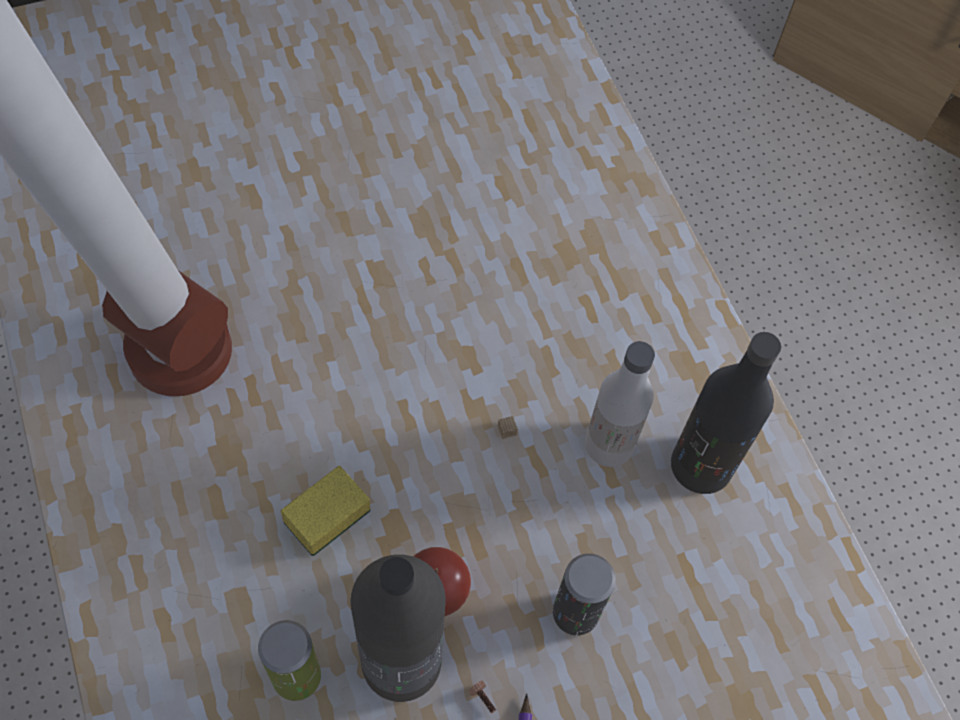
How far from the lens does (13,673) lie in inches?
84.79

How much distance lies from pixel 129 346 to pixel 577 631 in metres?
0.63

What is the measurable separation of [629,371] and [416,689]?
1.318ft

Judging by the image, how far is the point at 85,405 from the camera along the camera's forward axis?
1435 mm

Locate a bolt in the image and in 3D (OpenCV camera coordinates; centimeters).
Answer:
[482, 695], at (0.3, 36.1, 128.2)

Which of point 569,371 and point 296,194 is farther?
point 296,194

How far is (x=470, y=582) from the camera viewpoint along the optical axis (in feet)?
4.29

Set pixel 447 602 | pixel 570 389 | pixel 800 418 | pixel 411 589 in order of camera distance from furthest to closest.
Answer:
pixel 800 418, pixel 570 389, pixel 447 602, pixel 411 589

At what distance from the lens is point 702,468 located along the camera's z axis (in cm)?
135.7

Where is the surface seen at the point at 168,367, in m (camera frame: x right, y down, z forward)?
(-0.373, 0.009, 1.425)

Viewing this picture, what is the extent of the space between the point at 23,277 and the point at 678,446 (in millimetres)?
847

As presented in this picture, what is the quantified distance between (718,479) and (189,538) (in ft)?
2.01

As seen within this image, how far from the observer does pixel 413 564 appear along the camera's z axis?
1.09 m

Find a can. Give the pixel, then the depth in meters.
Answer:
(290,660), 1.170 meters

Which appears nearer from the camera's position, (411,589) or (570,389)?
(411,589)

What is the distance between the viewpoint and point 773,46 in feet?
9.66

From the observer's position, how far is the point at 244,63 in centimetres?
169.5

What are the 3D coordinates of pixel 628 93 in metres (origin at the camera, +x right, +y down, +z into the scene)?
(0.356, -0.638, 2.853)

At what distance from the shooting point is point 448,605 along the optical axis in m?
1.29
